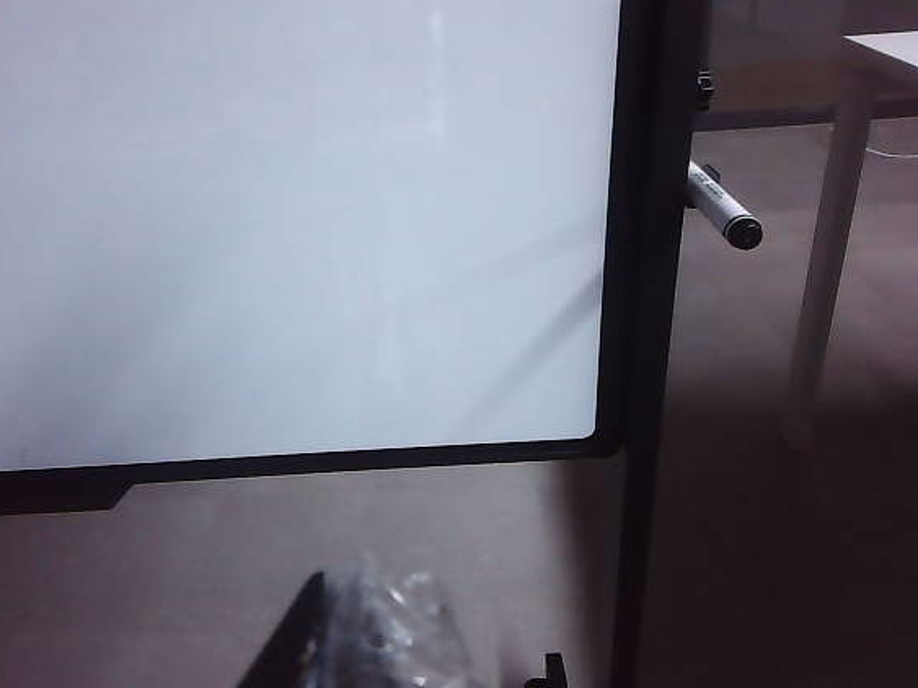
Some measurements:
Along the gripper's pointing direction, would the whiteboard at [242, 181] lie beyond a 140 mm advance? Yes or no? yes
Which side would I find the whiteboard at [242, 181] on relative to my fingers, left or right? left
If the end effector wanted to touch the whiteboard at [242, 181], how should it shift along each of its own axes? 88 mm left, then 80 mm down, then 318 mm forward
